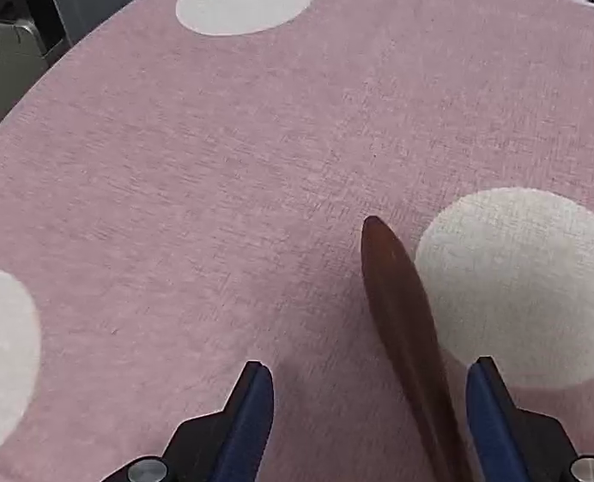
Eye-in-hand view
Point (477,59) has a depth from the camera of 196 mm.
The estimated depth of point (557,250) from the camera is 146 mm.
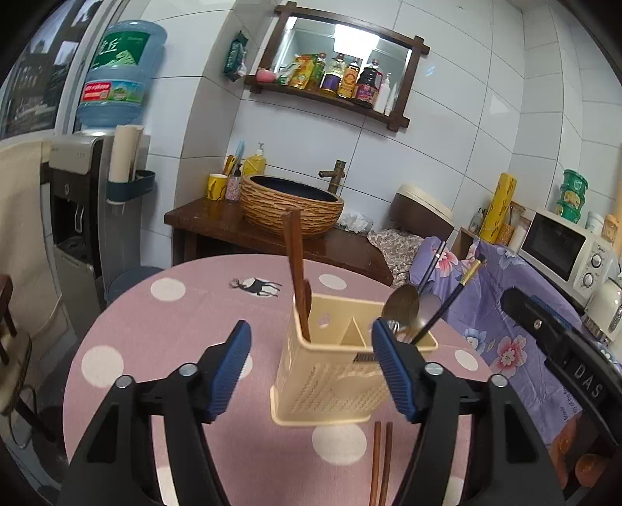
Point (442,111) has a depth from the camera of 875 mm.
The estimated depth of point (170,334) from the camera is 298 mm.
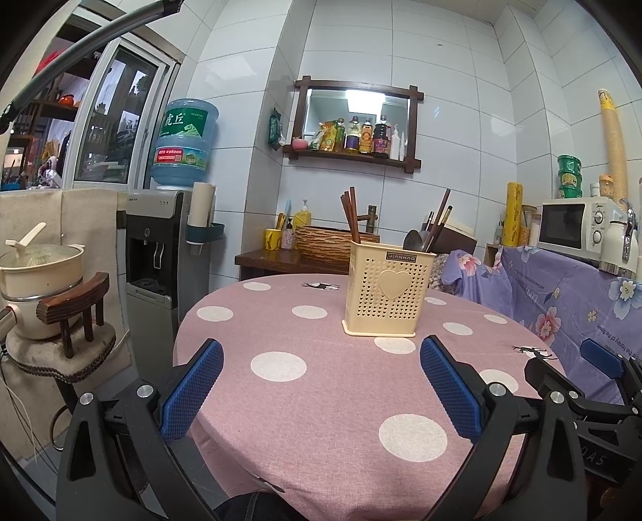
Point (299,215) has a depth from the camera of 1301 mm.
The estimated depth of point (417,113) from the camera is 1162 mm.
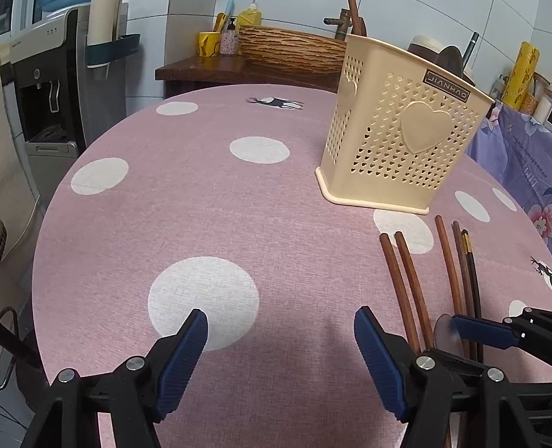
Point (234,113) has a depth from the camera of 382 mm.
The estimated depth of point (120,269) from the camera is 156 mm.
